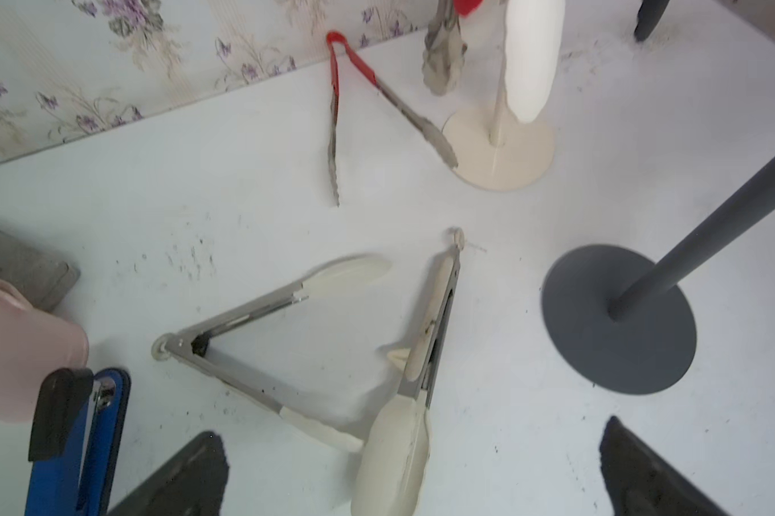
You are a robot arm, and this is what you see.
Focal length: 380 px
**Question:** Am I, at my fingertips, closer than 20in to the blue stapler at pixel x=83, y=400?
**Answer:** yes

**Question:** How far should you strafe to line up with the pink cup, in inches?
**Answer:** left 12.8in

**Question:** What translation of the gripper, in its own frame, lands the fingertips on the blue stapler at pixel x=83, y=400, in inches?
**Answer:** left 10.8in; down 6.8in; forward 6.4in

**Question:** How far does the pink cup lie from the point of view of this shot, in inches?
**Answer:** 12.2in

